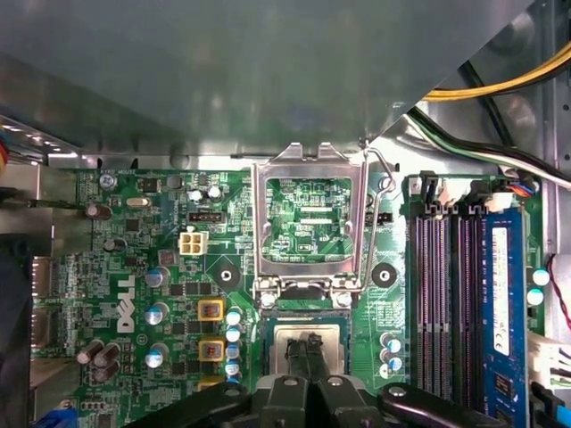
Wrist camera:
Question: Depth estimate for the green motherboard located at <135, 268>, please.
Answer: 16.6 centimetres.

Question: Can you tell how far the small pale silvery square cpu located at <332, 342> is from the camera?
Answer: 16.2 centimetres.

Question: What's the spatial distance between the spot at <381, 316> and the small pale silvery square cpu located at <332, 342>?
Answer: 2.8 centimetres.

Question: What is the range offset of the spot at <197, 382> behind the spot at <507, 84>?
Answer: 2.8 centimetres.

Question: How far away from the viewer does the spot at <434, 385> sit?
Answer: 16.6 centimetres.

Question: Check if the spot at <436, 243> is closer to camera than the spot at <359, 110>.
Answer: No.

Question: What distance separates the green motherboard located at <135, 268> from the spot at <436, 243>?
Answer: 14.4 centimetres.

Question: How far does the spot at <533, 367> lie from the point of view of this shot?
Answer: 15.2 centimetres.

